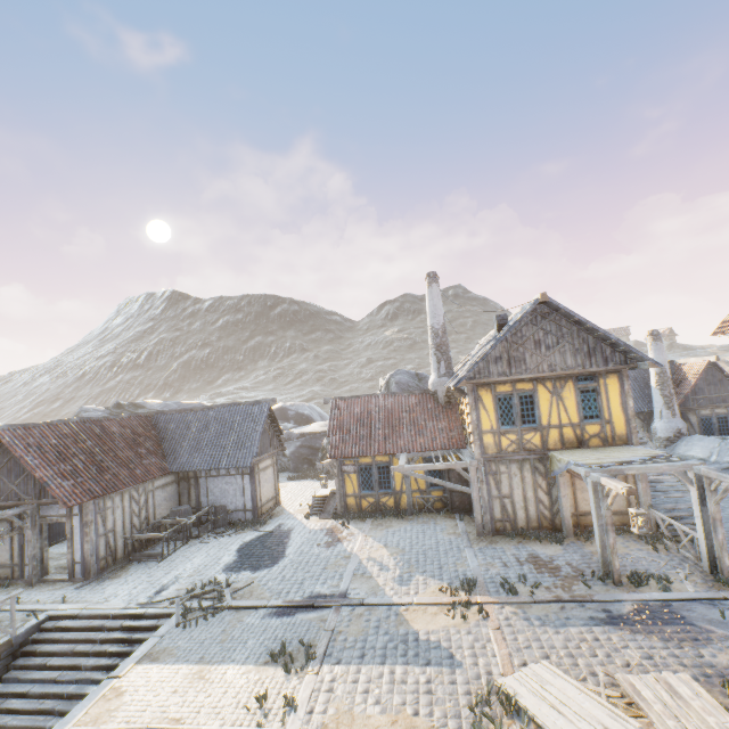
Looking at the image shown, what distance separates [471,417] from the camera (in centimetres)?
1442

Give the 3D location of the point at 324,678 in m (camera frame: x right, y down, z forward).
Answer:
(-0.86, 6.69, 7.77)

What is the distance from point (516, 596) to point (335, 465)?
9908mm

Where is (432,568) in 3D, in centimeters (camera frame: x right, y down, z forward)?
(222, 671, 1196)

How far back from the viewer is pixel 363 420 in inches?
752

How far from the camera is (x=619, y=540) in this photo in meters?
12.7

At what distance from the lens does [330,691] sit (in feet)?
24.2

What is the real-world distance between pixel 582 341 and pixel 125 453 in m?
20.3

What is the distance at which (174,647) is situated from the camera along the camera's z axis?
30.5 feet

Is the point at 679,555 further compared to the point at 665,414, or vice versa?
the point at 665,414

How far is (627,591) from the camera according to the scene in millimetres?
9734

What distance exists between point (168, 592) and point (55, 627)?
10.1 feet

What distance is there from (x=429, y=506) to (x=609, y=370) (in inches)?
377

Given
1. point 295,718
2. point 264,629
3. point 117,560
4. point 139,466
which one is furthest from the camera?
point 139,466

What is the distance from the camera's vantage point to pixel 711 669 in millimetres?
7047

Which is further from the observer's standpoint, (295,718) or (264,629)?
(264,629)

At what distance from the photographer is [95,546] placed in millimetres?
13844

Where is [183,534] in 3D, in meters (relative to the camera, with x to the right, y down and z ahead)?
(-7.96, 7.50, 16.06)

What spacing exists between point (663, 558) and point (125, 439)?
2209 cm

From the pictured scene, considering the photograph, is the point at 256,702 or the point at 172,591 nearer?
the point at 256,702

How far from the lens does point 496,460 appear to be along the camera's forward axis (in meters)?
14.2

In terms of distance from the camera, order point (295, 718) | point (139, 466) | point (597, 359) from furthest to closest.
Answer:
1. point (139, 466)
2. point (597, 359)
3. point (295, 718)

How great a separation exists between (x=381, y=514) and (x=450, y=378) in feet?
24.4
